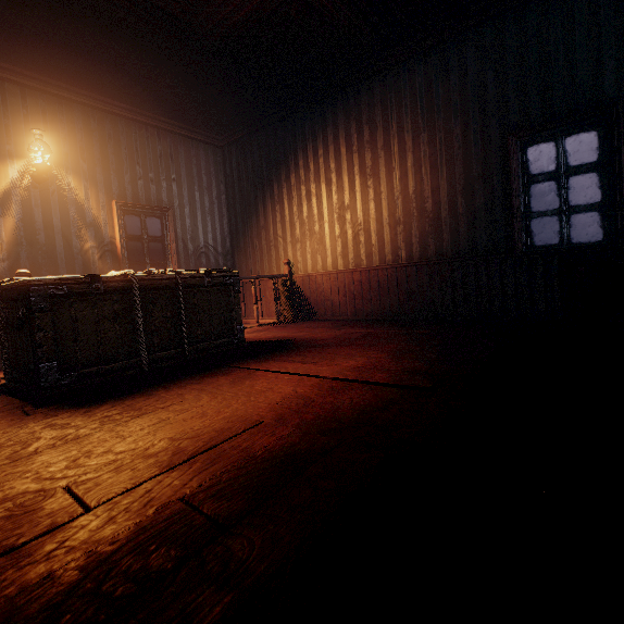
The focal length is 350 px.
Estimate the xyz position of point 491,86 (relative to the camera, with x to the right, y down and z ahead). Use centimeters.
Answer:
(227, -285, 433)

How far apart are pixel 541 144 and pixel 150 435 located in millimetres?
16103

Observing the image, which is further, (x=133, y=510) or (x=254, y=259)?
(x=254, y=259)

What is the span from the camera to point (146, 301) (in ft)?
10.7

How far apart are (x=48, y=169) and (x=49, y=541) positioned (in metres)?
5.45

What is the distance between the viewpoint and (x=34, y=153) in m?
4.81

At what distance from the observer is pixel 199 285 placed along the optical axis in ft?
12.1

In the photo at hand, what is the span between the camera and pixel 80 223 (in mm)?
5282

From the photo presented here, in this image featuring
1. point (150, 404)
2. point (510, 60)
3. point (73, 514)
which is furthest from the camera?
point (510, 60)

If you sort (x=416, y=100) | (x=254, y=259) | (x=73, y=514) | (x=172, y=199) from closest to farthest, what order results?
(x=73, y=514) < (x=416, y=100) < (x=172, y=199) < (x=254, y=259)

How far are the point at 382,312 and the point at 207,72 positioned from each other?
4.52 m

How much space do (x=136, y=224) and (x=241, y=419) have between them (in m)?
5.83

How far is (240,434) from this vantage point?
1.67 m

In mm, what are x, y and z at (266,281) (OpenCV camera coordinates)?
(-920, -629, 7031)

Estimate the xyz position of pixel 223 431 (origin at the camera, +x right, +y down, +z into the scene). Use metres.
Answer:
(-0.44, 0.58, 1.72)

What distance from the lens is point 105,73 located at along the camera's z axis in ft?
16.0

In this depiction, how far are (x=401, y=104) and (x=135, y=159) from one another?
14.8 feet

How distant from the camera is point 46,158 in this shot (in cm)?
477

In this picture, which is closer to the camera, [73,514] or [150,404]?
[73,514]

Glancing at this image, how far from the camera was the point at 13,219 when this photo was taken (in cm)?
464

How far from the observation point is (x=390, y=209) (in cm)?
532

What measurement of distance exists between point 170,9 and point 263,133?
2903 mm

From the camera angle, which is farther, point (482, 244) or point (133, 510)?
point (482, 244)
